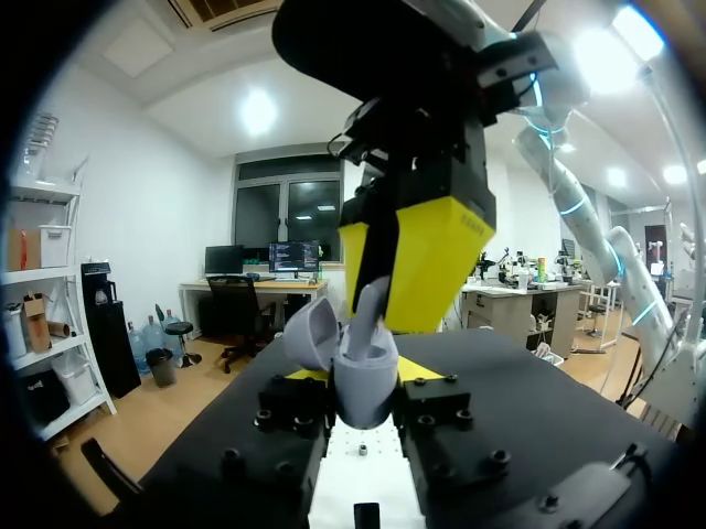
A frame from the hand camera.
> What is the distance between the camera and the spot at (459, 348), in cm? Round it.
Estimated at 54 centimetres.
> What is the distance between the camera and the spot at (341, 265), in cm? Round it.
Estimated at 281 centimetres.
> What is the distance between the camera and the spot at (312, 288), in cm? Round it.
Estimated at 204 centimetres.
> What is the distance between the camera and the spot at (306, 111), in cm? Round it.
Estimated at 193 centimetres.
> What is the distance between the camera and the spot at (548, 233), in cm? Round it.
Estimated at 274 centimetres.
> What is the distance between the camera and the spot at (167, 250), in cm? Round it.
Estimated at 183 centimetres.
